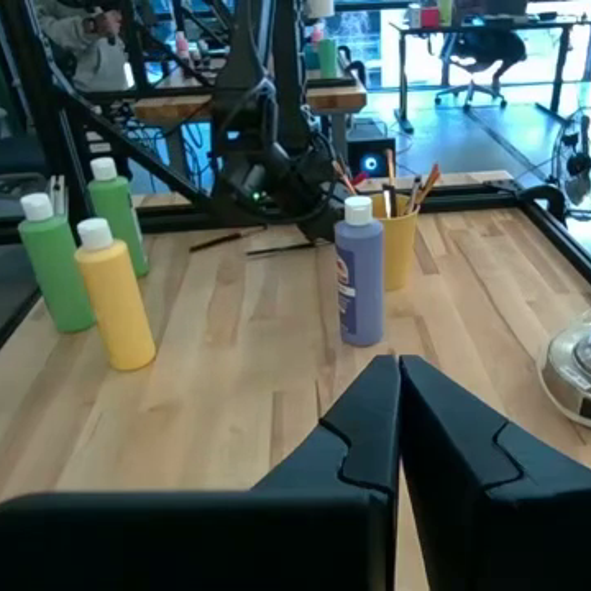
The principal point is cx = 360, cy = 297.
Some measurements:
Give the yellow cup's coordinates in the camera frame, in centimeters, with axes x right, y forward, z up.
Answer:
(5.4, 64.1, 8.0)
Write the position of the purple bottle relative to the camera as x, y, z, in centimeters, using the axes x right, y forward, z up.
Answer:
(0.1, 52.7, 6.1)
